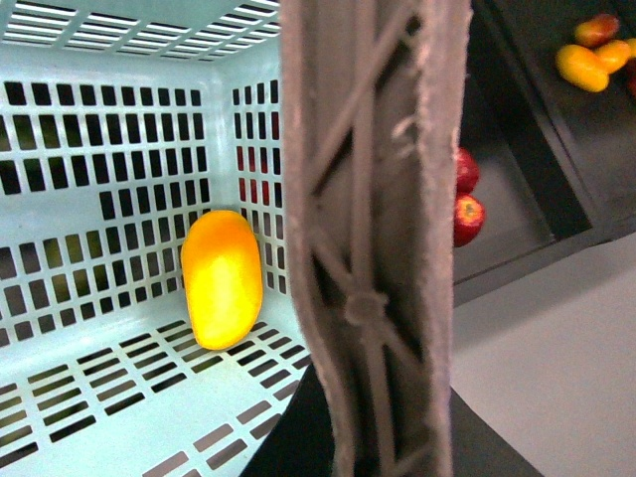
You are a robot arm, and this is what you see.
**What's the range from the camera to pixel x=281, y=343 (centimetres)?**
About 31.0 cm.

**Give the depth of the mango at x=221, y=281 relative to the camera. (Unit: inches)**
About 11.5 in.

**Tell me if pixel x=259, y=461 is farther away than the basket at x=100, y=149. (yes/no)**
No.

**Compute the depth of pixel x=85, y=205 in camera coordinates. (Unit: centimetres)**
About 28.0 cm.

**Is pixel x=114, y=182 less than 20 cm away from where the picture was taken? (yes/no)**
No.

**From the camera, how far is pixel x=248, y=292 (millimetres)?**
About 304 mm.

